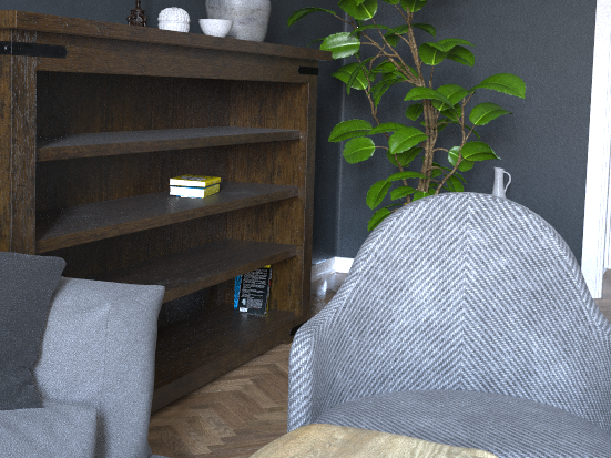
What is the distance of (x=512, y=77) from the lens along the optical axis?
378 centimetres

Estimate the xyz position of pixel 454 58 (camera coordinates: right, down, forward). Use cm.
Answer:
(66, -75, 429)

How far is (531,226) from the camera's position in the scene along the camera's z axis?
1996 mm

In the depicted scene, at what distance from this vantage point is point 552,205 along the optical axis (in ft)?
16.5

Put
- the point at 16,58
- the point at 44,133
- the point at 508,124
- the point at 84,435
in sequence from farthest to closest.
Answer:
the point at 508,124 > the point at 44,133 > the point at 16,58 > the point at 84,435

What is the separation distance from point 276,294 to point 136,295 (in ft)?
6.93

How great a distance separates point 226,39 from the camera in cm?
316

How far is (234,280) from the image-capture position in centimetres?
421

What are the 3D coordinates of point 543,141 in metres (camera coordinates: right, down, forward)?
(1.23, -0.45, 5.00)

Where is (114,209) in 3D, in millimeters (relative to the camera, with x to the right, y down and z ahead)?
(-602, -65, 3164)

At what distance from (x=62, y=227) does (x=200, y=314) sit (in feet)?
4.48

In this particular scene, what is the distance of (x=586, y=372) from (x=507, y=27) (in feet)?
11.2

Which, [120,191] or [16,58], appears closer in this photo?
[16,58]

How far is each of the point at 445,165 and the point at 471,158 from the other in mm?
1198

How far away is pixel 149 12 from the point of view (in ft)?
11.8

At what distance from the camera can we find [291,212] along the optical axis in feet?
13.4

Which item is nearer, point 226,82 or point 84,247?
point 84,247

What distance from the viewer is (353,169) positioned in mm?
5432

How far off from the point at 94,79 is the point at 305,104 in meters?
0.97

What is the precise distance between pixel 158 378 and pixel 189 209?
0.54m

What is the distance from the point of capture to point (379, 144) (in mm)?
5356

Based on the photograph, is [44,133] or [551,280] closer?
[551,280]

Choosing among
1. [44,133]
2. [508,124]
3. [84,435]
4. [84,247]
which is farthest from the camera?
[508,124]
